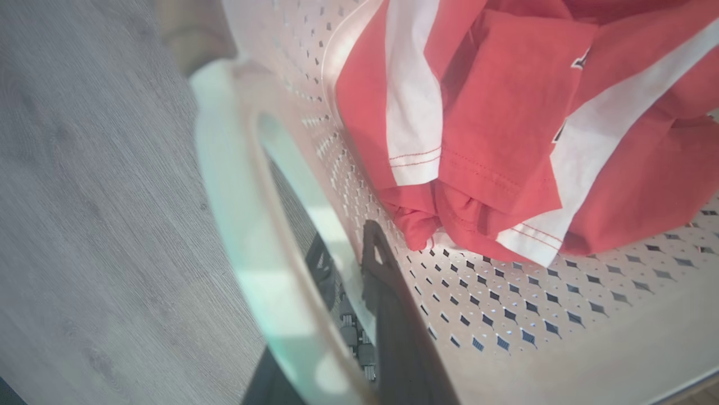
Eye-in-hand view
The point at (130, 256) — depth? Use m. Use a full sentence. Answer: Along the camera's viewing axis, the point at (130, 256) is 0.422 m out.
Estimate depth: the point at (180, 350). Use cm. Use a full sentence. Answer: In this image, the depth of the point at (180, 350) is roughly 45.6 cm.
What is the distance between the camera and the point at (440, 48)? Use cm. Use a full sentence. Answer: The z-distance from the camera to the point at (440, 48) is 12.6 cm.
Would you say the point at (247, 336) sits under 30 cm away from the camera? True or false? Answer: false
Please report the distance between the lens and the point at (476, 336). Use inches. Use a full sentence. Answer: The point at (476, 336) lies at roughly 6.2 in from the camera.
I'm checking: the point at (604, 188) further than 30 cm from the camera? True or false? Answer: false
